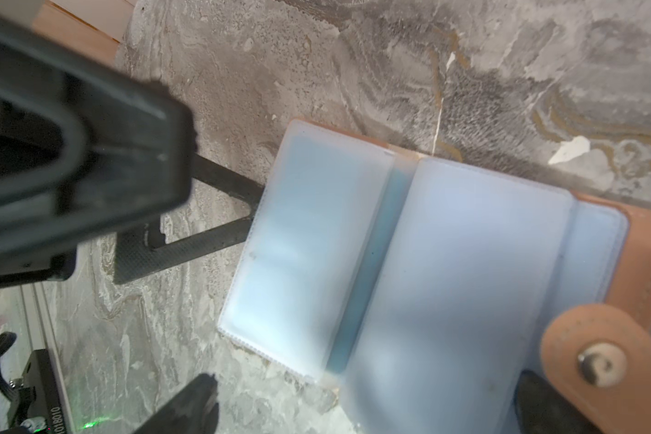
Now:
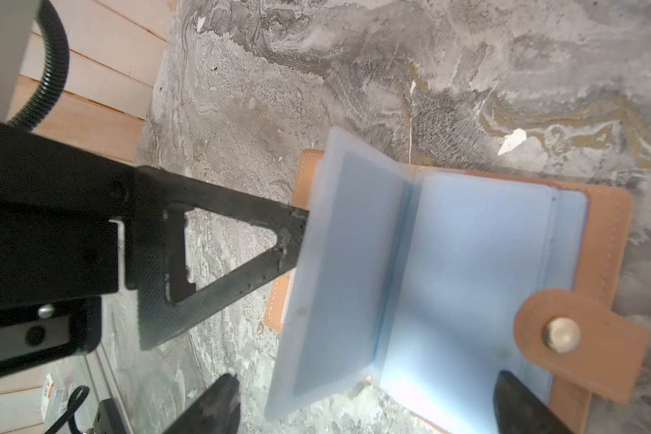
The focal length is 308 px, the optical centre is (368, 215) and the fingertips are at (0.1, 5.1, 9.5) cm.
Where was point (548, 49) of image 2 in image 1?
[637, 43]
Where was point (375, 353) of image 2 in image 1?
[346, 366]
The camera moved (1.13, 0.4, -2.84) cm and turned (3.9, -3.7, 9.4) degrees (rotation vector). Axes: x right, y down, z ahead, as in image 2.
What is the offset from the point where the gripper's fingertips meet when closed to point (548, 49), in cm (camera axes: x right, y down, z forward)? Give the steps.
In image 1: (637, 43)
Lens distortion: small
Corrected for the turn = (637, 43) rotated by (-3.9, 3.7, -9.4) degrees = (631, 18)
Shift in x = 631 - 548 = 83 px
Pixels from centre = 631 - 368 = 263 px
Depth = (focal length × move right - pixels from centre × move ahead) / shift = (308 × 1.13 - 263 × (-2.84)) / 83 = (348.04 - (-746.92)) / 83 = 1094.96 / 83 = 13.2 cm
Right of the camera ≈ 7.7 cm
Down from the camera ≈ -6.6 cm
Offset = (right, down, depth) - fingertips = (7.7, -6.6, 13.2) - (0.1, 5.1, 9.5) = (7.6, -11.7, 3.7) cm
Would the fingertips close on that exact spot? no
